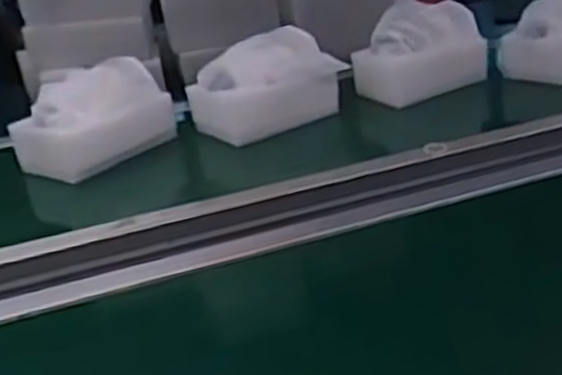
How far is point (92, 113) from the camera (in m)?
1.134
